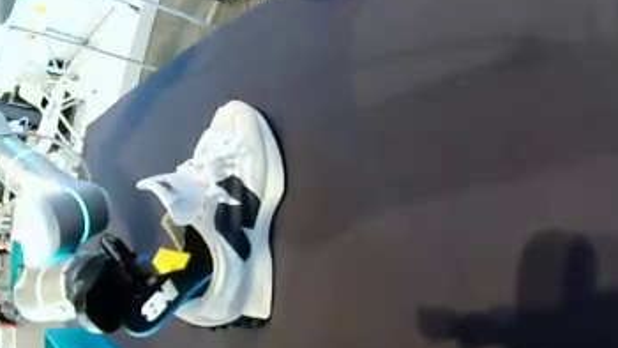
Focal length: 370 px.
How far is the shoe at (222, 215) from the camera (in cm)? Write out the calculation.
Actual span ~ 22.3 cm
Edges: (199, 141), (255, 318)
Apparent span = sqrt((255 - 199)**2 + (318 - 141)**2) = 186 px
Distance from the camera = focal length * actual span / apparent span = 370 * 22.3 / 186 = 44.4 cm
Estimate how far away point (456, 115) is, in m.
0.31
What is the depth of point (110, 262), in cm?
45.4
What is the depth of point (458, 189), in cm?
30.4
